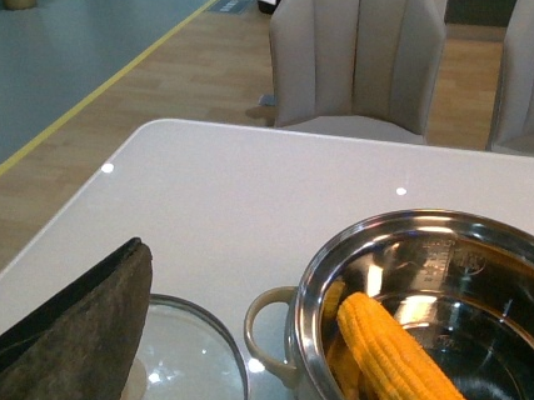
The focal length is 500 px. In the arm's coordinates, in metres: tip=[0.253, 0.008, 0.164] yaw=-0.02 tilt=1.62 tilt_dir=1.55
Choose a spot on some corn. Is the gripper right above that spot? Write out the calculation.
Corn: at (408, 376)
Where the gripper would land: below the image
Offset right in the image ≈ 0.066 m
Offset up in the image ≈ 0.146 m
Image right, in the arm's axes = (cos(yaw), sin(yaw)) = (cos(-0.02), sin(-0.02)) = (1.000, -0.020)
Image up, in the arm's axes = (-sin(yaw), cos(yaw)) = (0.020, 1.000)
Move = offset right × image right + offset up × image up = 0.066 × (1.000, -0.020) + 0.146 × (0.020, 1.000) = (0.069, 0.145) m
New position = tip + move = (0.253, 0.008) + (0.069, 0.145) = (0.322, 0.153) m
Length of the move = √(0.069² + 0.145²) = 0.161 m
Lined up (within 0.02 m)? 0.161 ≥ 0.02, so no
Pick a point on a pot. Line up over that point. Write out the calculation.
Pot: at (322, 276)
Where the gripper would land: below the image
Offset right in the image ≈ 0.010 m
Offset up in the image ≈ 0.221 m
Image right, in the arm's axes = (cos(yaw), sin(yaw)) = (cos(-0.02), sin(-0.02)) = (1.000, -0.020)
Image up, in the arm's axes = (-sin(yaw), cos(yaw)) = (0.020, 1.000)
Move = offset right × image right + offset up × image up = 0.010 × (1.000, -0.020) + 0.221 × (0.020, 1.000) = (0.014, 0.221) m
New position = tip + move = (0.253, 0.008) + (0.014, 0.221) = (0.267, 0.229) m
Length of the move = √(0.014² + 0.221²) = 0.221 m
Already lined up (within 0.02 m)? 0.221 ≥ 0.02, so no
